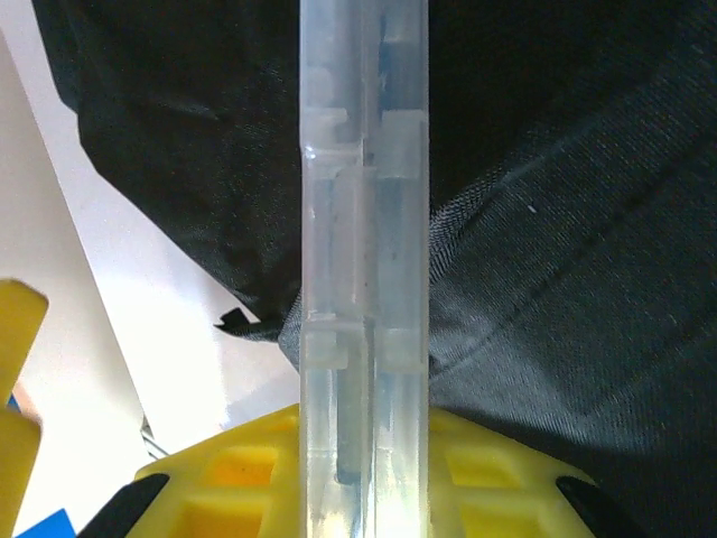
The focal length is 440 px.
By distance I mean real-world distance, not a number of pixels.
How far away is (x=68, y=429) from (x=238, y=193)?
64.6cm

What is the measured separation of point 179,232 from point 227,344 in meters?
0.22

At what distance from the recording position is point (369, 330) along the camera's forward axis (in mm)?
58

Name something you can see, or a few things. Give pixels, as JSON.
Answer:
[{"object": "clear plastic case", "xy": [362, 224]}]

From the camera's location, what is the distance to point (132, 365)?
60.9 cm

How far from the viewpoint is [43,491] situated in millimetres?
604

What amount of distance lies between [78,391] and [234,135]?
0.64 m

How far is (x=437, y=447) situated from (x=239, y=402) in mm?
363

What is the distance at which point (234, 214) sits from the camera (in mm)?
164

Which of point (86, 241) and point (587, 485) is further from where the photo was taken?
point (86, 241)

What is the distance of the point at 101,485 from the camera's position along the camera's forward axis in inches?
26.03

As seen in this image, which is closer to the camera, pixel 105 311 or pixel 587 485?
pixel 587 485

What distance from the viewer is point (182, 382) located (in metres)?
0.49

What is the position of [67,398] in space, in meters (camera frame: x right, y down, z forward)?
(-0.409, 0.187, 0.619)

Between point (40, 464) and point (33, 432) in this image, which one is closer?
point (33, 432)

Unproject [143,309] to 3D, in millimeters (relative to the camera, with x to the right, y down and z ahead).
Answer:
(-241, 49, 499)

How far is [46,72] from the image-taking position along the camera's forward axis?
469 millimetres

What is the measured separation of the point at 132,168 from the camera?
16.9cm
